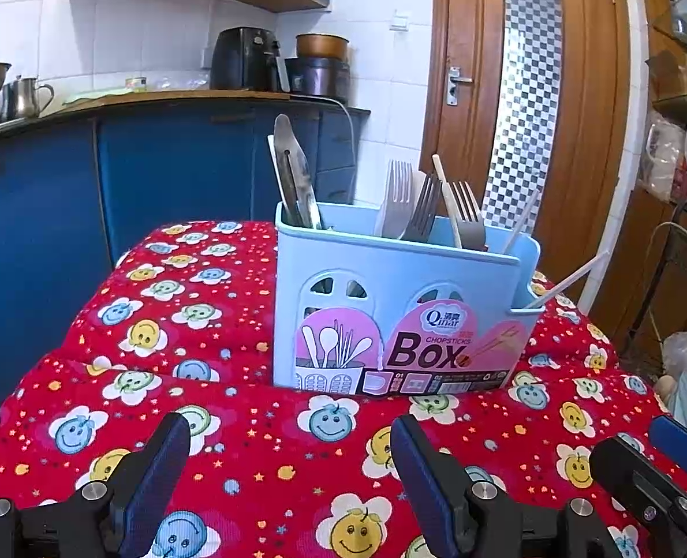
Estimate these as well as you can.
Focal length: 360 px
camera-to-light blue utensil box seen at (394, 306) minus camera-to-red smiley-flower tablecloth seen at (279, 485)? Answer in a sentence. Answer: How much farther the light blue utensil box seen at (394, 306) is than the red smiley-flower tablecloth seen at (279, 485) from the camera: 4.2 cm.
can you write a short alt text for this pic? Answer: a plastic chopsticks box full of cutlery sits on a table in front of a robot gripper.
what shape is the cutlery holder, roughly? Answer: roughly rectangular
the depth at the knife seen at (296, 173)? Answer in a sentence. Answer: In camera coordinates, the knife seen at (296, 173) has a depth of 22.1 cm.
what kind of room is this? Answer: it looks like a kitchen with tiled walls and a counter.
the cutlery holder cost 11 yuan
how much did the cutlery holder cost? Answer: 11 yuan
